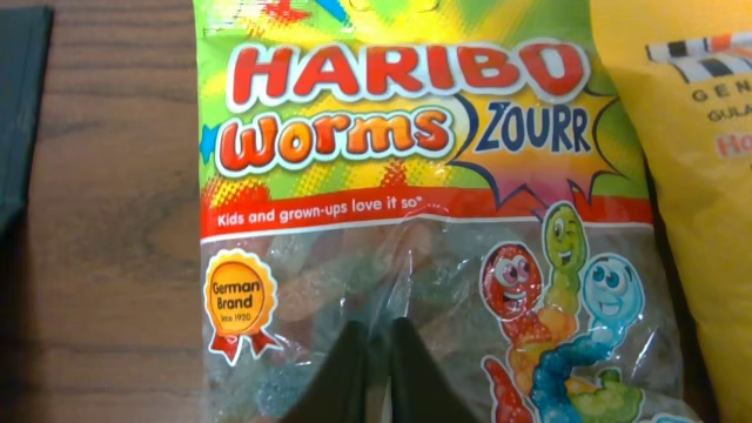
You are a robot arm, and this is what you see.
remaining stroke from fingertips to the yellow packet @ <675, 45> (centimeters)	4.1
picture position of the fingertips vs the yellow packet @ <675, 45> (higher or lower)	lower
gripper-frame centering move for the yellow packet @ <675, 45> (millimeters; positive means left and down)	(-82, -69)
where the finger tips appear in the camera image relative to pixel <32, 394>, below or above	above
